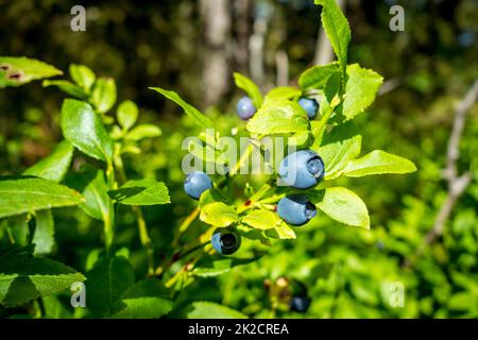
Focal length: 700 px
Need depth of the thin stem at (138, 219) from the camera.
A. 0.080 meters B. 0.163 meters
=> B.
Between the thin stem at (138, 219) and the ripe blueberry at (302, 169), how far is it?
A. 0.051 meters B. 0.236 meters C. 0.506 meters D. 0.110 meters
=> A.
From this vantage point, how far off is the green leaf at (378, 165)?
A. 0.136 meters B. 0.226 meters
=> A.
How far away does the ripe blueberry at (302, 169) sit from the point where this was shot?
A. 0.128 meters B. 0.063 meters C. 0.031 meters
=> A.
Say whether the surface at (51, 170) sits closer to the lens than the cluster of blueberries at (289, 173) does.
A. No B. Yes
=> A.
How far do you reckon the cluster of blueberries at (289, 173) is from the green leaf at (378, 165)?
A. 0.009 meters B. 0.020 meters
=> B.
